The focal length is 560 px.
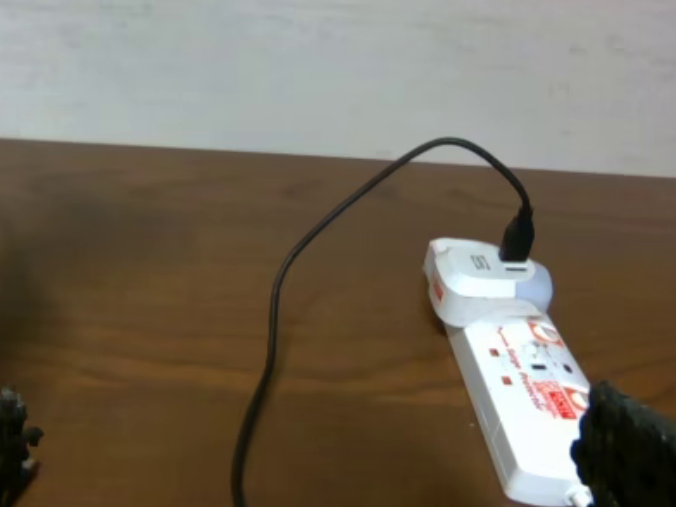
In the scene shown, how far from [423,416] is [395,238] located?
0.195m

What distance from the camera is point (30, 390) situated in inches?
12.05

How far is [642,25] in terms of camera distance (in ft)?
1.858

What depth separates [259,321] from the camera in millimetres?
378

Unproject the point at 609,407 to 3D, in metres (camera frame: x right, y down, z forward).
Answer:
(0.042, 0.024, 0.090)

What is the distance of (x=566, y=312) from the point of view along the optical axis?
0.418 metres

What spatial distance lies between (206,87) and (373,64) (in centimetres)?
17.3

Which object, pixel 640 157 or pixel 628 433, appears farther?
pixel 640 157

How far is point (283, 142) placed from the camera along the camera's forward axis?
1.985 feet

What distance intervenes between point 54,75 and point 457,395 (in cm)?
49.6

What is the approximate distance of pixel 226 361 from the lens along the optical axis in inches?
13.49

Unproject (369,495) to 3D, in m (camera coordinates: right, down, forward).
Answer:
(0.015, 0.118, 0.275)

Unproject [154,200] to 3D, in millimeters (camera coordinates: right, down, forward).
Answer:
(-172, -49, 509)

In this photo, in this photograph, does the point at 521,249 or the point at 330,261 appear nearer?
the point at 521,249

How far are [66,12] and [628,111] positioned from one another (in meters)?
0.583

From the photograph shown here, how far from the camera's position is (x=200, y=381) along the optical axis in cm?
32.6

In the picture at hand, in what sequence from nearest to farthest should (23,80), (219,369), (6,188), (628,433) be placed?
1. (628,433)
2. (219,369)
3. (6,188)
4. (23,80)

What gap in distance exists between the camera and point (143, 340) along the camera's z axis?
35.0 centimetres

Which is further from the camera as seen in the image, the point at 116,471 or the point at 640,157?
the point at 640,157

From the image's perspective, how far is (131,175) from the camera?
1.806ft

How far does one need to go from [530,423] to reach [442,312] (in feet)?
0.311

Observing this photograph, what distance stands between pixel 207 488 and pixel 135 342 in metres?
0.119

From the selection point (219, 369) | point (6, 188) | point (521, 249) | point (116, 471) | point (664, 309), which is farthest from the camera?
point (6, 188)
